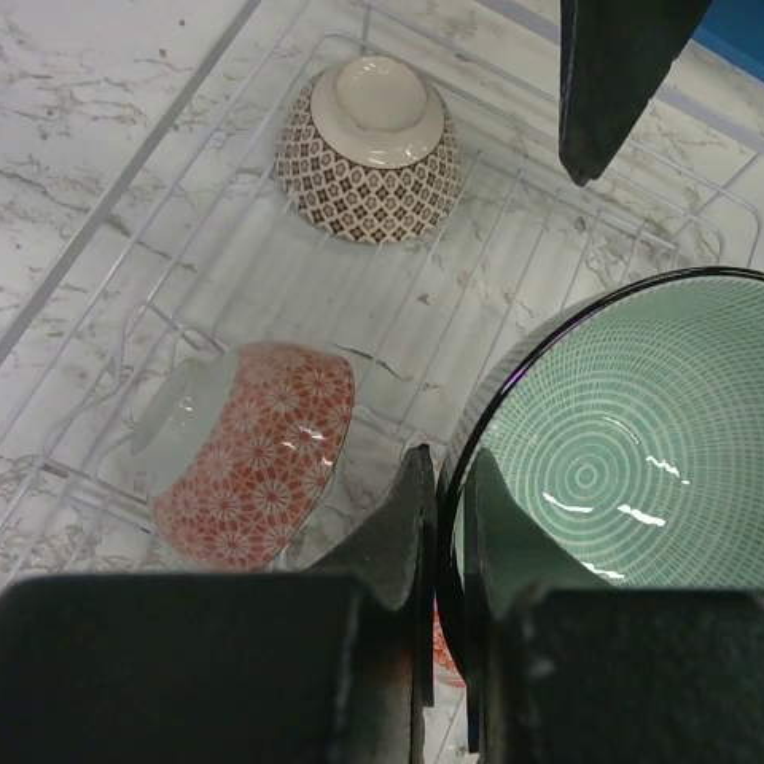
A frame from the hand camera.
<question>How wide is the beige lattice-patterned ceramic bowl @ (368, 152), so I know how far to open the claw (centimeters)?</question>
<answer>10.4cm</answer>
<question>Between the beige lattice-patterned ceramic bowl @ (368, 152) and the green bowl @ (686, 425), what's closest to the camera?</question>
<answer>The green bowl</answer>
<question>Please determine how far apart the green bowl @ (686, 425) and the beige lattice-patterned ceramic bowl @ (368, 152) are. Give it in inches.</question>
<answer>9.6in</answer>
